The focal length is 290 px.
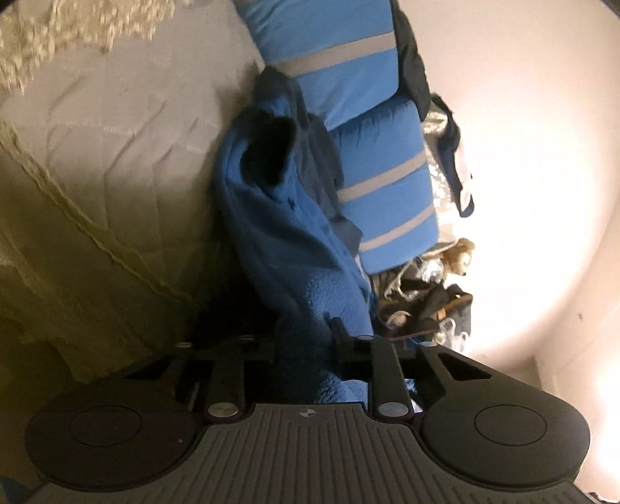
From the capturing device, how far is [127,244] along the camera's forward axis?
158 mm

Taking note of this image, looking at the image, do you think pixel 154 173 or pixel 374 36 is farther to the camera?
pixel 374 36

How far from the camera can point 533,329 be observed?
7.273 feet

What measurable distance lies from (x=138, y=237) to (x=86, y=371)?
9.5cm

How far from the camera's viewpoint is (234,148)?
27.7cm

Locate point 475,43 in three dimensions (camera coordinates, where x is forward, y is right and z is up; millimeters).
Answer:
(664, 591, 769)

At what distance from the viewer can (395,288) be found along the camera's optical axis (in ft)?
3.315

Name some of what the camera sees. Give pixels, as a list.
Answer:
- fleece [294,247]

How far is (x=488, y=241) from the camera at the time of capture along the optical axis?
137.4cm

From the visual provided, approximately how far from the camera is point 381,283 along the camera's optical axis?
103.3cm

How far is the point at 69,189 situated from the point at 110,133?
0.052m

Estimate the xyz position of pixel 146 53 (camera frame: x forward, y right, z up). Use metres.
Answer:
(0.169, -0.142, 0.180)

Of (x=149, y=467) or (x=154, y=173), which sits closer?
(x=149, y=467)

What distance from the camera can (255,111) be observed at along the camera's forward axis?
0.318 meters

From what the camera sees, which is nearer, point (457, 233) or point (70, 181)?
point (70, 181)

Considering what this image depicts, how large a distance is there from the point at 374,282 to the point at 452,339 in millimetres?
577

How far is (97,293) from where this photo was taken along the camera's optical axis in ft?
0.433

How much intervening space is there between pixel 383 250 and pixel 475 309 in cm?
145.4
